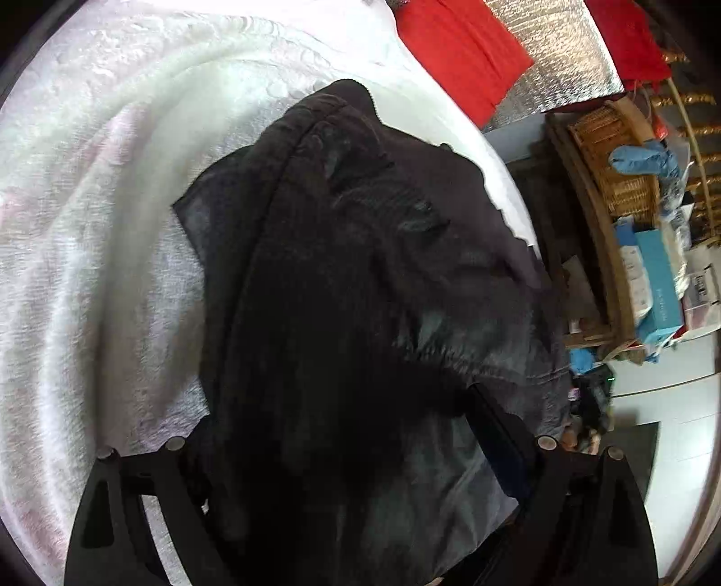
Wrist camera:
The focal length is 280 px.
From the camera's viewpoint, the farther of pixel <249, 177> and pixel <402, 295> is pixel <402, 295>.
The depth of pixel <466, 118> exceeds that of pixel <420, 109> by 14.1 cm.
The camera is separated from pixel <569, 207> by 83.4 cm.
